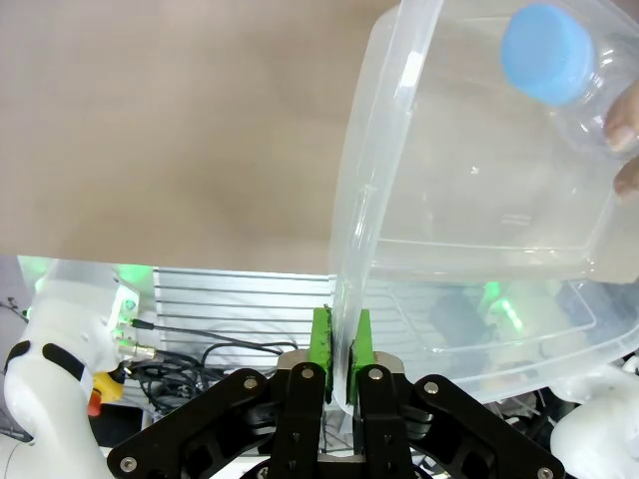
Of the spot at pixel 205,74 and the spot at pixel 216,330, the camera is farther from the spot at pixel 216,330.
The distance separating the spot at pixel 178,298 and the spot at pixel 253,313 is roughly 12.5 cm.
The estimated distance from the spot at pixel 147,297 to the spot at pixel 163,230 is 25.4 cm.
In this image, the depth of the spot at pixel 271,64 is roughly 26.1 cm.
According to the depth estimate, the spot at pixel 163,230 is 31.8 cm from the camera.
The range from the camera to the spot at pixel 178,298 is 53.6 cm.
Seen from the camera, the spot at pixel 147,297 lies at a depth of 51.9 cm.
